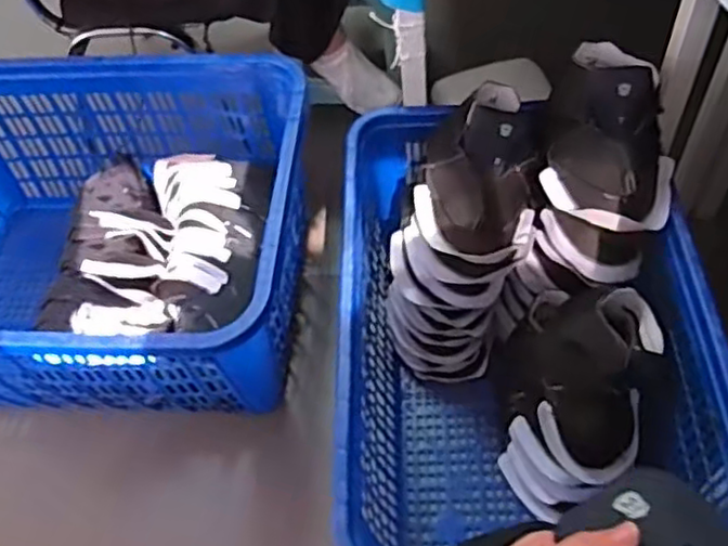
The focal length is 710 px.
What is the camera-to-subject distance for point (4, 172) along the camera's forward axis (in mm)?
1602

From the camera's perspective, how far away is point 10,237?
1.59m

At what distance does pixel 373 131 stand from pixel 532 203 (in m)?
0.29

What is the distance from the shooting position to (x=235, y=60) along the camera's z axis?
1.31 metres

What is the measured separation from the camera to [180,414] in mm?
1329

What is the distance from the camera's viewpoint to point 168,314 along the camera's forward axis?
1.34 m

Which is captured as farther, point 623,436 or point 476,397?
point 476,397

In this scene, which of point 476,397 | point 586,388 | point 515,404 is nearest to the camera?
point 586,388

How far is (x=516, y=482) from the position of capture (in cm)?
123.1

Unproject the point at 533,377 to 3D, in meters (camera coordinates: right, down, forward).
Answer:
(0.269, 0.158, 1.157)

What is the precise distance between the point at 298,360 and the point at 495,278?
428 millimetres

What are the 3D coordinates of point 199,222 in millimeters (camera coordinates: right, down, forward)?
(-324, -106, 1400)

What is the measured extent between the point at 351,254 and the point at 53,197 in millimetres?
899

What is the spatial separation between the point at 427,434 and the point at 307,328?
1.029 ft

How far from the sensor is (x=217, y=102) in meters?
1.37

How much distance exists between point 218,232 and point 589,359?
71.2 cm

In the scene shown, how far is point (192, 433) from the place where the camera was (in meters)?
1.33

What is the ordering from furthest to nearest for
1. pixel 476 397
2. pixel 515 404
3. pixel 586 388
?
pixel 476 397
pixel 515 404
pixel 586 388

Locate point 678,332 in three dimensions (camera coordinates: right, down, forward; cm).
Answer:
(45.6, 7.9, 104.6)

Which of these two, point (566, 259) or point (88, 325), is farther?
point (88, 325)

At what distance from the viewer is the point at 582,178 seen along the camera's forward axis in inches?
41.78

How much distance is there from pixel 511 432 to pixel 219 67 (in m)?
0.84
